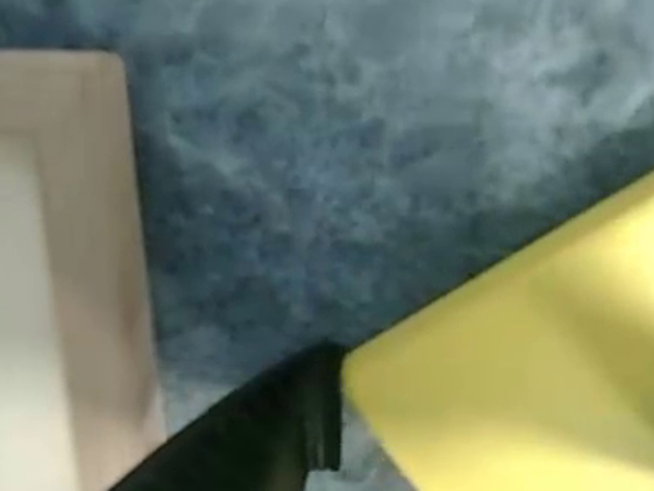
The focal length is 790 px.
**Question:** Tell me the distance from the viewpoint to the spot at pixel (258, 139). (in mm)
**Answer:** 109 mm

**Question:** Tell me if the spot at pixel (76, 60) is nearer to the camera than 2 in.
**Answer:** no

